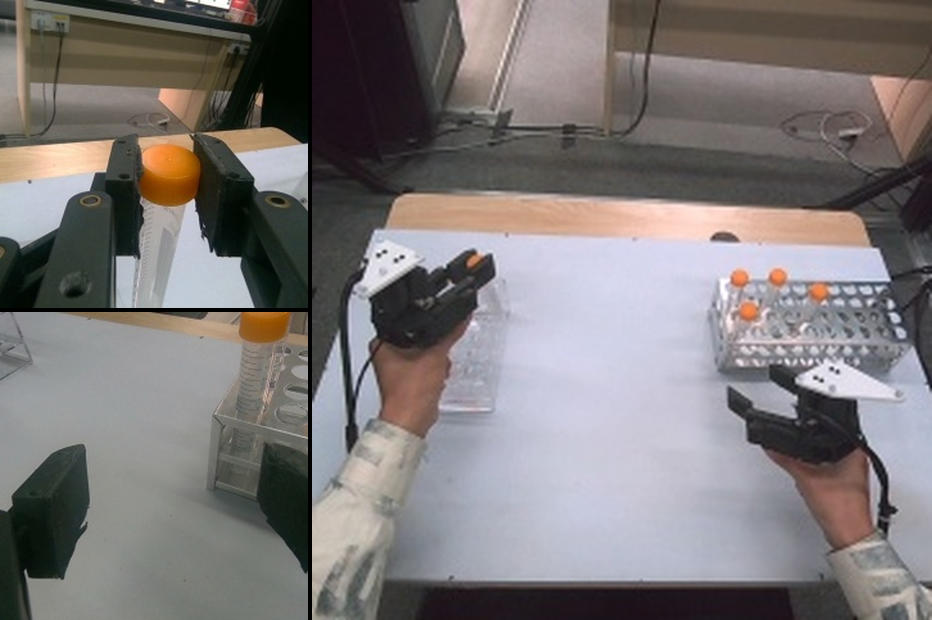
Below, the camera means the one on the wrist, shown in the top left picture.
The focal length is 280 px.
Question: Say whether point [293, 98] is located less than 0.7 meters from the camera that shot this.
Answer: no

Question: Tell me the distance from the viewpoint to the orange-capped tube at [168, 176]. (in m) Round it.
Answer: Around 0.09 meters.

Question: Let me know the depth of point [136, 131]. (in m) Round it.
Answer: Somewhere near 1.91 meters.

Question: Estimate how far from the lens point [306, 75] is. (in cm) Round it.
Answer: That's 127 centimeters.

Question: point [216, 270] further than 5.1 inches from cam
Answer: yes

